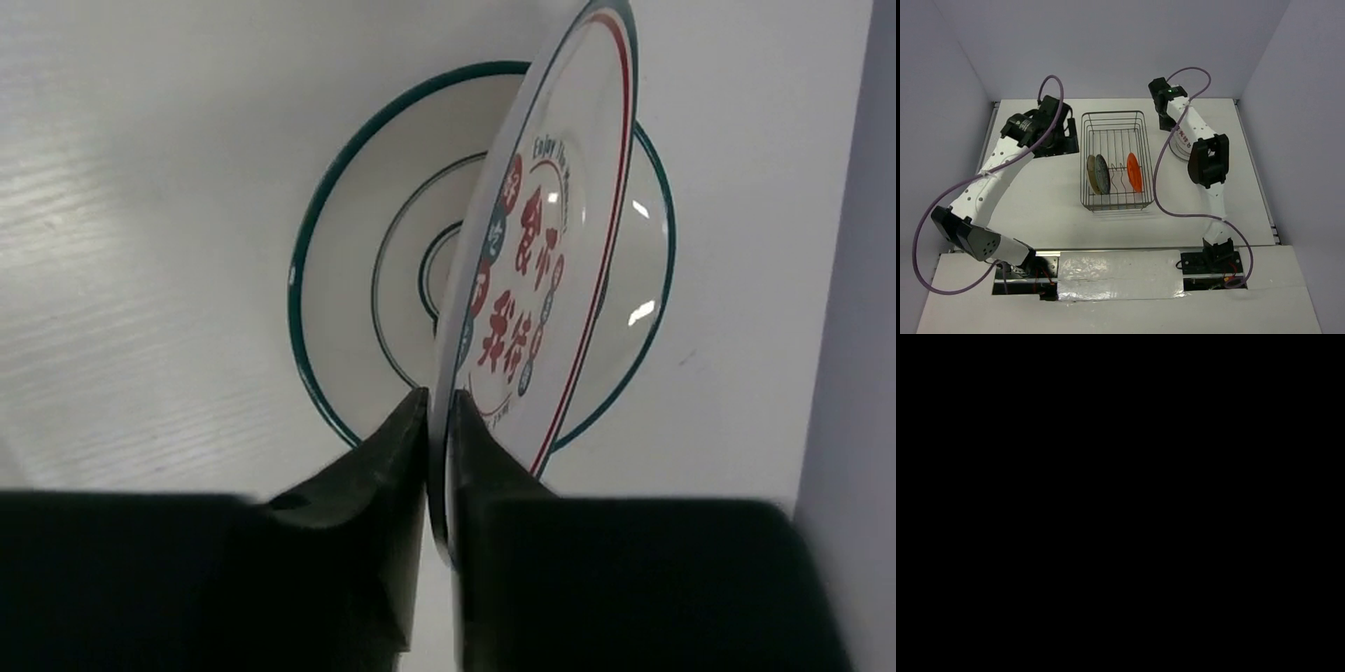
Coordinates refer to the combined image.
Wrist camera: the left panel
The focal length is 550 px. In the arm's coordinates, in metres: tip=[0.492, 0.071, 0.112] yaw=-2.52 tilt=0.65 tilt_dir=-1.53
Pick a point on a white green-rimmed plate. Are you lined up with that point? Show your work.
White green-rimmed plate: at (365, 239)
Where the gripper would land, going straight down: (368, 317)
Offset right in the image ~ 0.001 m
Offset up in the image ~ 0.032 m
Image right, in the arm's axes = (cos(yaw), sin(yaw)) = (cos(-2.52), sin(-2.52)) = (-0.813, -0.582)
Image up, in the arm's axes = (-sin(yaw), cos(yaw)) = (0.582, -0.813)
Move = offset right * image right + offset up * image up = 0.001 * (-0.813, -0.582) + 0.032 * (0.582, -0.813) = (0.018, -0.027) m
Target = tip + move = (0.492, 0.071) + (0.018, -0.027) = (0.510, 0.044) m
Length of the move = sqrt(0.018**2 + (-0.027)**2) = 0.032 m
Lined up (within 0.02 m)? 0.032 >= 0.02, so no
